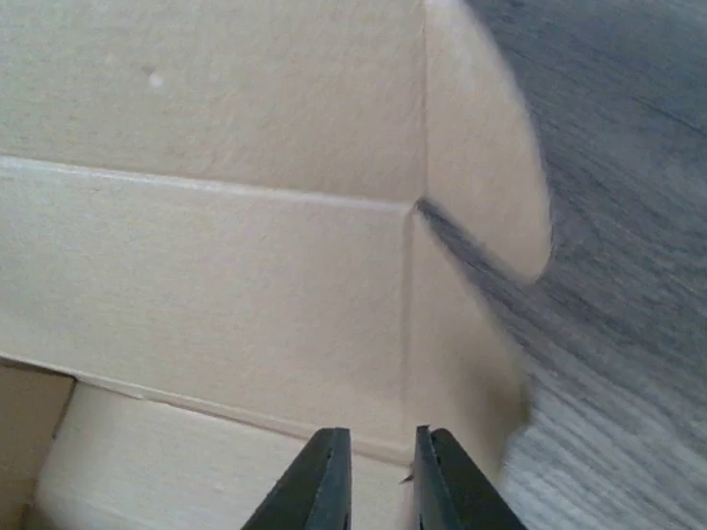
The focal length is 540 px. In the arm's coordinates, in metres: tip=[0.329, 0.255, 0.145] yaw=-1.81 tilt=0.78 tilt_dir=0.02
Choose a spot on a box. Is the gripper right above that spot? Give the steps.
Box: pixel (194, 273)
Where the gripper would land: (461, 447)
Gap right in the picture ≈ -0.062 m
Gap up in the picture ≈ 0.048 m
Picture right, in the arm's axes = (cos(yaw), sin(yaw)) = (cos(-1.81), sin(-1.81)) = (-0.237, -0.972)
Picture up, in the arm's axes = (-sin(yaw), cos(yaw)) = (0.972, -0.237)
Move = gap right × picture right + gap up × picture up = -0.062 × (-0.237, -0.972) + 0.048 × (0.972, -0.237) = (0.061, 0.049) m
New position = tip + move = (0.329, 0.255) + (0.061, 0.049) = (0.390, 0.304) m
Distance to move = √(0.061² + 0.049²) = 0.078 m
Lined up (within 0.02 m)? 0.078 ≥ 0.02, so no
